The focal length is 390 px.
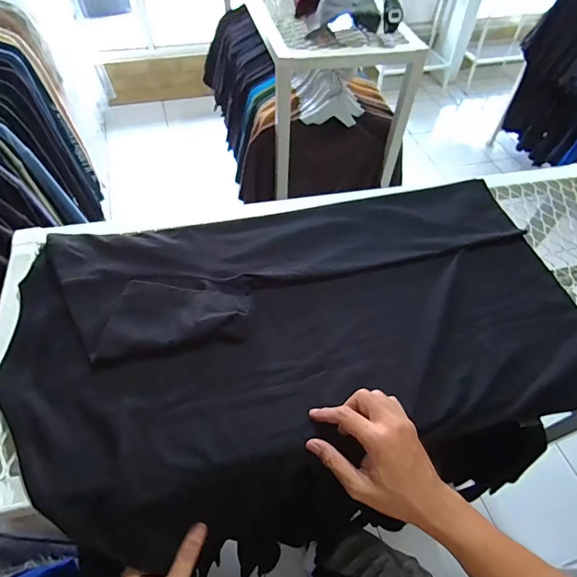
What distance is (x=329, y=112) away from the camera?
112.8cm

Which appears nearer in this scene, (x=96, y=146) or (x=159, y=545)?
(x=159, y=545)

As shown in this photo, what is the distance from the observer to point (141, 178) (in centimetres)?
207.2

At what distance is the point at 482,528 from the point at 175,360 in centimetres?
36.7

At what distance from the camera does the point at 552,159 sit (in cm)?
204.1

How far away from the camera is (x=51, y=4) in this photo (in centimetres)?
198.3

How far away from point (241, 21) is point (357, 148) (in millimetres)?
699

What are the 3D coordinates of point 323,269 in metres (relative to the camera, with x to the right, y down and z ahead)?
(0.048, -0.025, 0.555)

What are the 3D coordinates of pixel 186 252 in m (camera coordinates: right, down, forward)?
(-0.147, -0.050, 0.562)

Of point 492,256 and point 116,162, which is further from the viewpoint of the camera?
point 116,162

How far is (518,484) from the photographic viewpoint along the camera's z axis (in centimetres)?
134.3

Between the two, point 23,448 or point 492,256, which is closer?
point 23,448

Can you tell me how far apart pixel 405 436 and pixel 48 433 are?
373mm

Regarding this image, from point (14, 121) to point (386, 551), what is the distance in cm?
144.4

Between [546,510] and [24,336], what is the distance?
5.343 ft

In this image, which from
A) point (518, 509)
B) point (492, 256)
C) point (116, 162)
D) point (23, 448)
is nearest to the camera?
point (23, 448)

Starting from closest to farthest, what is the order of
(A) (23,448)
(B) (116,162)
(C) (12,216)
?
(A) (23,448), (C) (12,216), (B) (116,162)

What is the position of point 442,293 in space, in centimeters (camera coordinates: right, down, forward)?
(20.9, 0.9, 53.0)

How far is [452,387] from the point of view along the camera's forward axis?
17.70 inches

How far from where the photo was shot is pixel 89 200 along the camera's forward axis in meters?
1.565

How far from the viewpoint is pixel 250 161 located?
3.907 ft

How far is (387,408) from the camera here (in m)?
0.406

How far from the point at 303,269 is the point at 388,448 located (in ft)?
0.883
